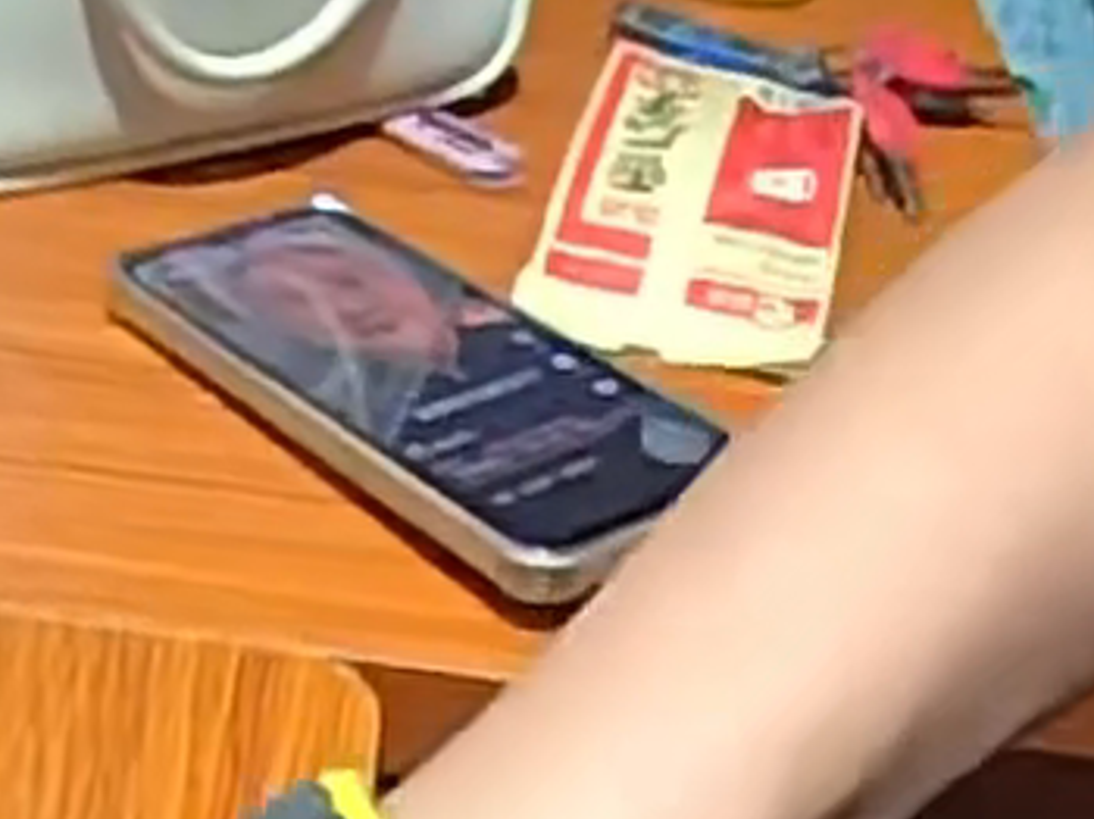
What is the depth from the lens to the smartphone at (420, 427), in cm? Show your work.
Edges: (128, 252), (634, 544)
Real size parallel to the image plane ≈ 14.5 cm
Apparent size = √((634 − 128)² + (544 − 252)²) = 584 px
Focal length ≈ 2250 px
Distance = focal length × real size ÷ apparent size = 2250 × 14.5 ÷ 584 = 55.9 cm
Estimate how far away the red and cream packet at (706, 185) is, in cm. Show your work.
Edges: (555, 179), (840, 257)
Real size parallel to the image plane ≈ 8.7 cm
Apparent size = √((840 − 555)² + (257 − 179)²) = 295 px
Distance = focal length × real size ÷ apparent size = 2250 × 8.7 ÷ 295 = 66.4 cm
